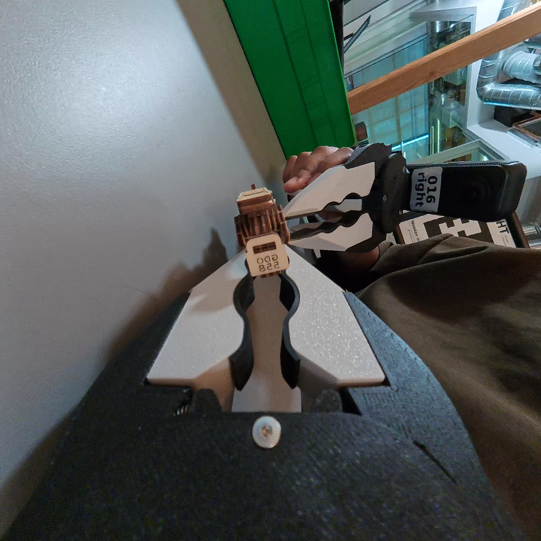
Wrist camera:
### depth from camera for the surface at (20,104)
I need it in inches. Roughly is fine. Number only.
3

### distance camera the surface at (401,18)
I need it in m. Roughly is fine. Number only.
4.69

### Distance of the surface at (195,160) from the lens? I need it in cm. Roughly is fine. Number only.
16

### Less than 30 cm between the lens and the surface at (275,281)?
Yes

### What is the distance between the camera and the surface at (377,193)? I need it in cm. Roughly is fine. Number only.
21

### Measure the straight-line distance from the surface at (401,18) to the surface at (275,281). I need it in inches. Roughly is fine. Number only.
282

